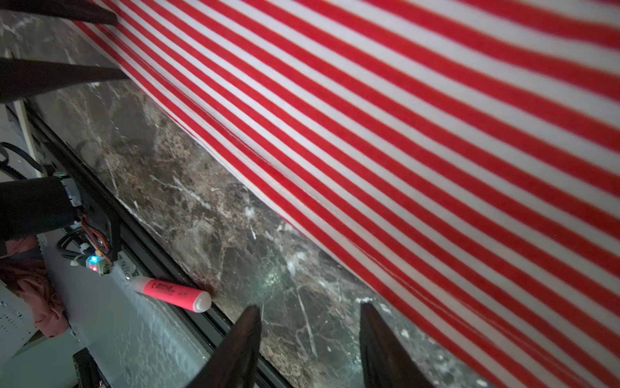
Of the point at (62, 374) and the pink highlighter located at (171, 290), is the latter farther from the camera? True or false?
false
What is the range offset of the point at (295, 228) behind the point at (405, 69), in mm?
The point at (295, 228) is farther by 47mm.
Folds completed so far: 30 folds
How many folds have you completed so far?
I have completed 30 folds so far.
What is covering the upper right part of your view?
Red and white striped fabric
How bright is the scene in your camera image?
Fairly dim
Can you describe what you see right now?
I see red and white striped fabric on a dark marbled surface, with a pink tube-shaped object, cables and some electronics off to the left and dark gripper fingers at the edges.
